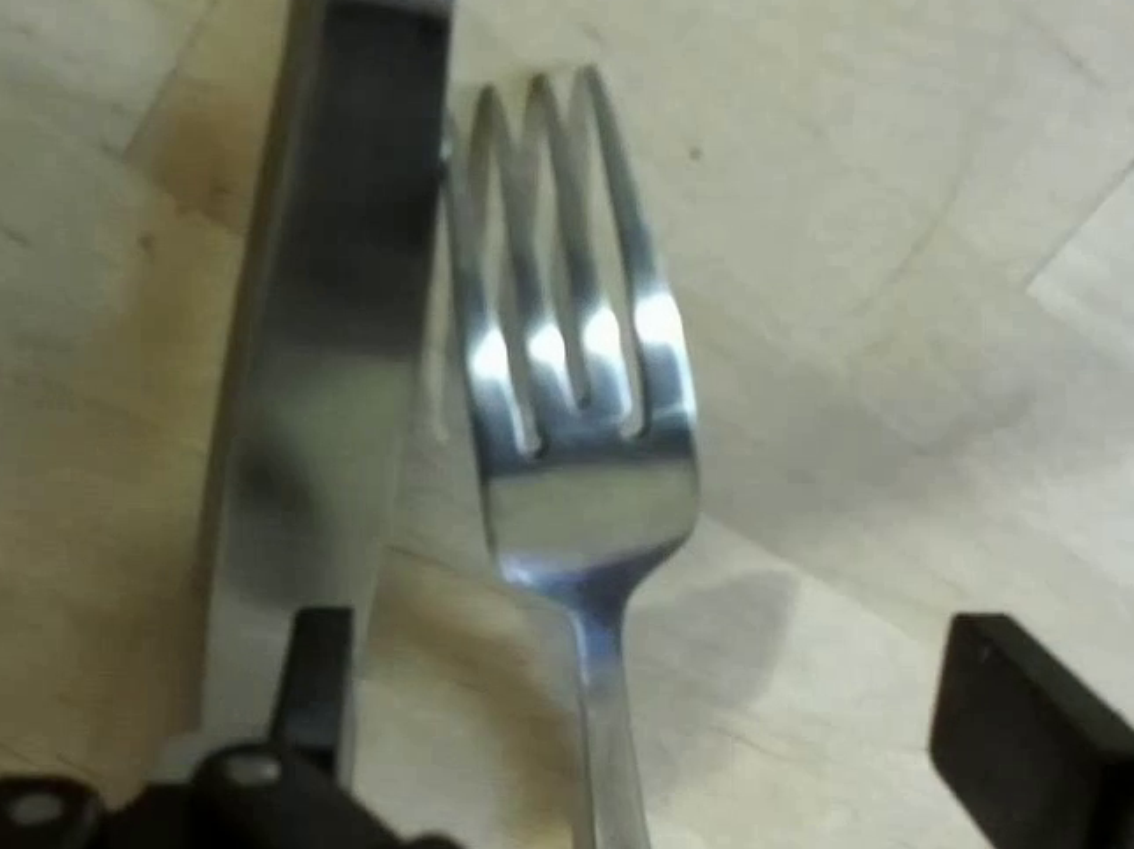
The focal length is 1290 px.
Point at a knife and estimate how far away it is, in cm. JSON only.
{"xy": [322, 366], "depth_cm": 15.7}
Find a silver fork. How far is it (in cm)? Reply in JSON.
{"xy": [589, 500], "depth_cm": 15.8}
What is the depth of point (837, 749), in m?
0.204
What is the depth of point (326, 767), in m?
0.127
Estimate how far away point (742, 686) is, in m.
0.195
